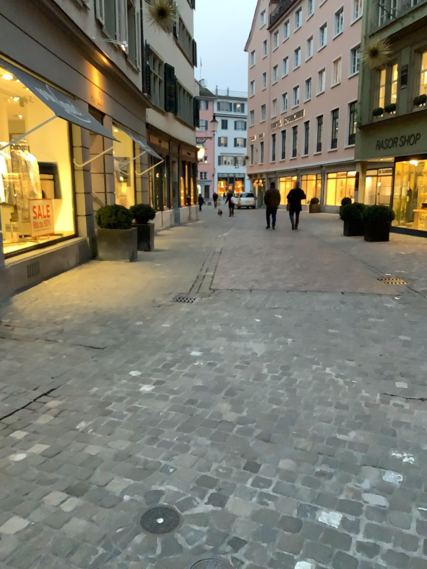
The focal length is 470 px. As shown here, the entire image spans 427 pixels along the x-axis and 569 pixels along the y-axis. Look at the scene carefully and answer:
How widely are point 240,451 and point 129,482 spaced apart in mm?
587

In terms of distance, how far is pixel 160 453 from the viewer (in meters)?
2.38

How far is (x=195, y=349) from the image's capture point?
3.94 meters

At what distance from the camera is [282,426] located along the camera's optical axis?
2658 millimetres

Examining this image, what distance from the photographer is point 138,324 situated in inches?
182

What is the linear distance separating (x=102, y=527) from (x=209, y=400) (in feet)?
4.01

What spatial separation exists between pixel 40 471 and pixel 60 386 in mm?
1032

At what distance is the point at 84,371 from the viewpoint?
3.49 meters

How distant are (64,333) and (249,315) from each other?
1841 millimetres

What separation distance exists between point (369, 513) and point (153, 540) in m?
0.89

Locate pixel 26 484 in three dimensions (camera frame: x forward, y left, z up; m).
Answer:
(2.13, 0.84, -0.93)

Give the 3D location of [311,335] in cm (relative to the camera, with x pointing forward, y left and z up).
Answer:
(431, -90, -52)

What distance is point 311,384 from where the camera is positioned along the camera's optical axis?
3.24 m

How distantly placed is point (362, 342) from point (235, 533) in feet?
8.73

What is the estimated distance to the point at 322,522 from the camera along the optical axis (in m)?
1.90

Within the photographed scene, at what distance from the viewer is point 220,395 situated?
3053 millimetres

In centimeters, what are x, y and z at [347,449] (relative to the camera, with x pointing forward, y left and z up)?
(244, -69, -88)

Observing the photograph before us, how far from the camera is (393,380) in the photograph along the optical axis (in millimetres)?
3340
